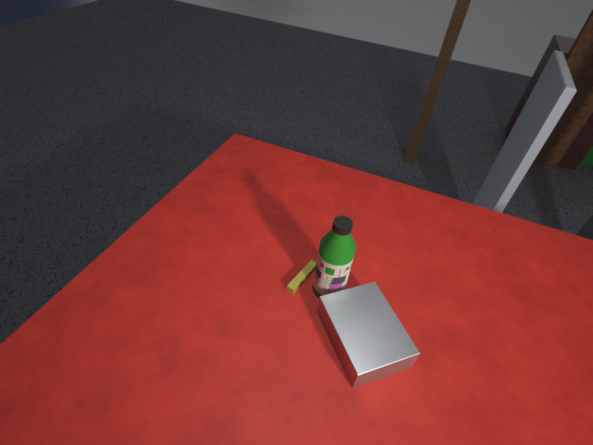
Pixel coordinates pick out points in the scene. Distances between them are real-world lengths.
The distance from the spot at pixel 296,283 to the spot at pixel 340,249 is 13.1 centimeters.
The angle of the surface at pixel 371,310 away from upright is 90°.
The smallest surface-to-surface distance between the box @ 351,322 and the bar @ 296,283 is 5.2 centimeters.
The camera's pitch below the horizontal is 43°.
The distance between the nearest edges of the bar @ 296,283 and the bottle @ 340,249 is 1.3 centimeters.
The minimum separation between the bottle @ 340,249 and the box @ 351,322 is 0.9 centimeters.
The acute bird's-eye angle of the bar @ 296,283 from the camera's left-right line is 55°.
